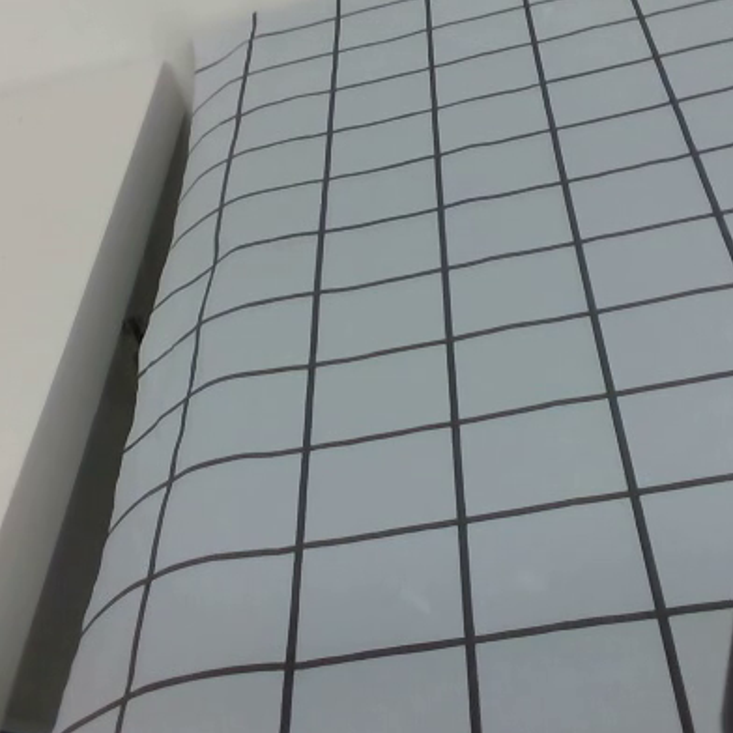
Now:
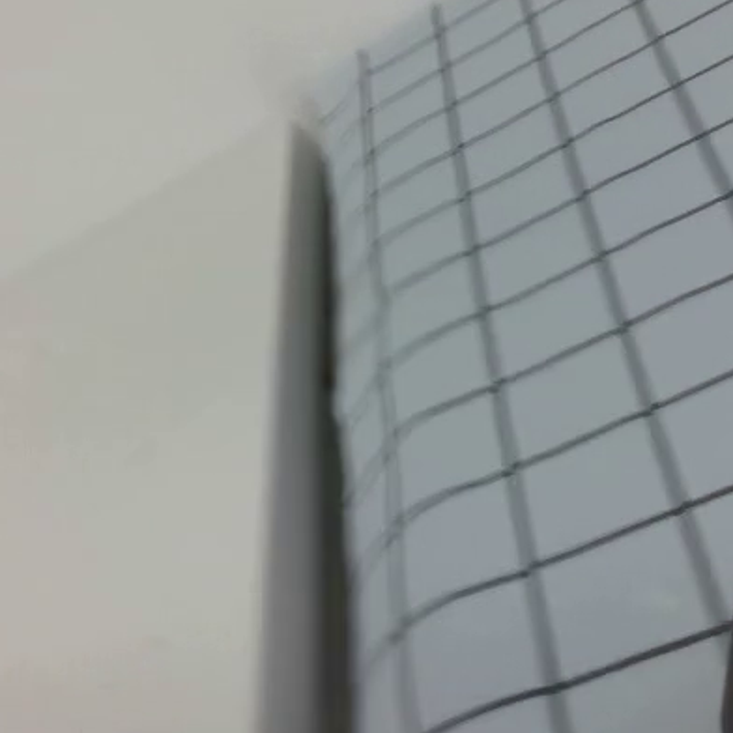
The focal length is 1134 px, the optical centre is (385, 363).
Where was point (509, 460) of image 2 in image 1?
[305, 440]
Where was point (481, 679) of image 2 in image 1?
[221, 646]
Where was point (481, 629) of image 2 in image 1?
[234, 597]
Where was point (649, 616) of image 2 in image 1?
[403, 617]
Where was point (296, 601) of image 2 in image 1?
[48, 535]
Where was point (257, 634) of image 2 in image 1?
out of view
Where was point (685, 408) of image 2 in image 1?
[485, 428]
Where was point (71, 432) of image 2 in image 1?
out of view
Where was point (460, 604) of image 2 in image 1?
[219, 569]
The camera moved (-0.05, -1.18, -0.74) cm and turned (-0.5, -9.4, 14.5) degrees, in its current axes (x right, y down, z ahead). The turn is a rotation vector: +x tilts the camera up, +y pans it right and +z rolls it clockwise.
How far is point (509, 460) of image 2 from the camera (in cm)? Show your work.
Same point in image 1: (305, 440)
Lens distortion: small
Corrected for the turn = (305, 440) rotated by (0.5, 9.4, -14.5) degrees = (510, 424)
Shift in y = 424 - 460 = -36 px
Pixels from centre = 424 - 363 = 61 px
Depth = (focal length · move down - pixels from centre · move ahead) / shift = (1134 · (-1.18) - 61 · (-0.74)) / (-36) = (-1338.12 - (-45.14)) / (-36) = -1292.98 / (-36) = 35.9 cm
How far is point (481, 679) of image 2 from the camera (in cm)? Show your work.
Same point in image 1: (221, 646)
Lens distortion: small
Corrected for the turn = (221, 646) rotated by (0.5, 9.4, -14.5) degrees = (480, 643)
Shift in y = 643 - 679 = -36 px
Pixels from centre = 643 - 363 = 280 px
Depth = (focal length · move down - pixels from centre · move ahead) / shift = (1134 · (-1.18) - 280 · (-0.74)) / (-36) = (-1338.12 - (-207.2)) / (-36) = -1130.92 / (-36) = 31.4 cm
